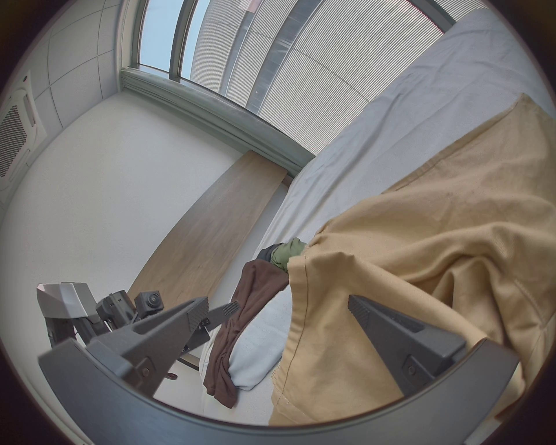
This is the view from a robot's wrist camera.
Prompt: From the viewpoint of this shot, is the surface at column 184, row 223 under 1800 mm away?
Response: Yes.

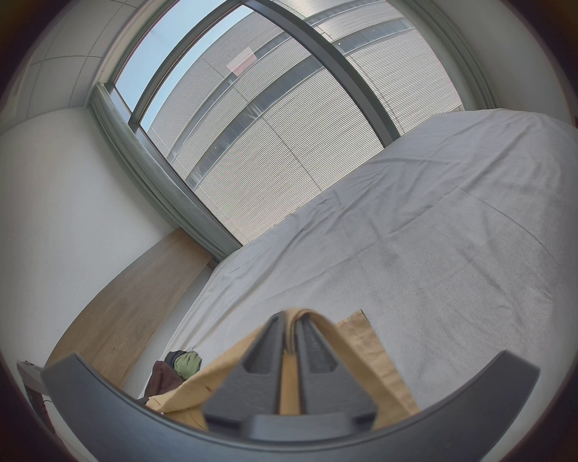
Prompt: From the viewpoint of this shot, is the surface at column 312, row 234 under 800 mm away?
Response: Yes.

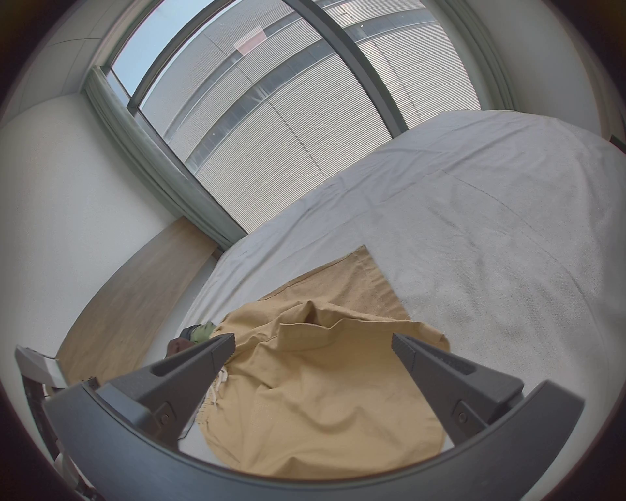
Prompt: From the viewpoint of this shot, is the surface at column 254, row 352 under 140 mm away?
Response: No.

